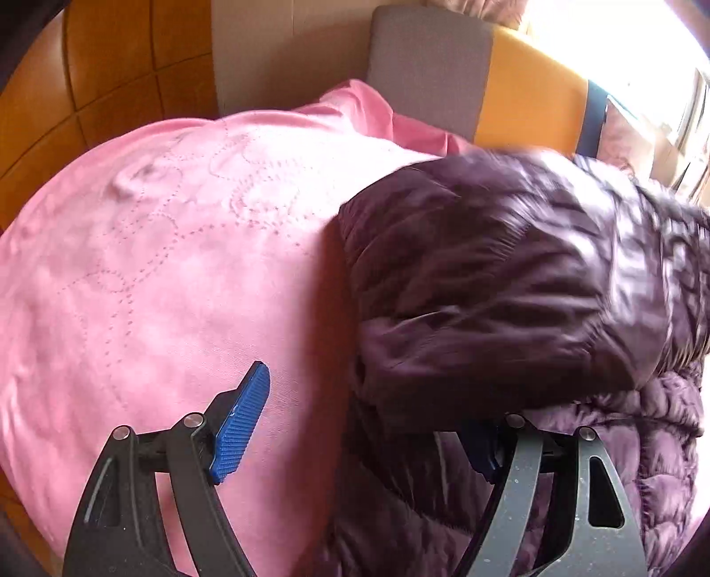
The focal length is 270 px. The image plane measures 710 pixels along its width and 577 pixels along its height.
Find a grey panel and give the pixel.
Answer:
(426, 62)

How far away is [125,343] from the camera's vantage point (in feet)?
0.431

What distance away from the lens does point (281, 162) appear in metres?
0.255

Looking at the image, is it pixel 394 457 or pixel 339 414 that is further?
pixel 339 414

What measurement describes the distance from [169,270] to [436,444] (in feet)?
0.666

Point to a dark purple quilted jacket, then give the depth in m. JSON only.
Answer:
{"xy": [510, 275], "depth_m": 0.081}

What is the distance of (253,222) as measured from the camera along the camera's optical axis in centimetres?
19.9

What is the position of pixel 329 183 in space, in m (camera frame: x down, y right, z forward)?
(-0.102, -0.023, 0.233)

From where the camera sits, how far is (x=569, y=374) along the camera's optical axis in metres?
0.057

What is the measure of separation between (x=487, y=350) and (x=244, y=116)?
0.449 metres

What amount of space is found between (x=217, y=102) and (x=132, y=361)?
143.9 centimetres

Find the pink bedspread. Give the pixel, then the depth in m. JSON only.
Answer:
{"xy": [168, 248], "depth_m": 0.182}

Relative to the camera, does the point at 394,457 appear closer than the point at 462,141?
Yes

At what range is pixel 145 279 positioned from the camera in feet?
0.535

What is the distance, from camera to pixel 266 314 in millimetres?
154

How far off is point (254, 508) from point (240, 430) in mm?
56

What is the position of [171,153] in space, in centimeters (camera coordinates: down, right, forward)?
(-19.9, -25.4, 27.8)

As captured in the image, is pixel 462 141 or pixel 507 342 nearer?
pixel 507 342

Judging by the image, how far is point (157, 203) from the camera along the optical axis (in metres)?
0.217

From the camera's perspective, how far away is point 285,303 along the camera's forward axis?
15.9 centimetres
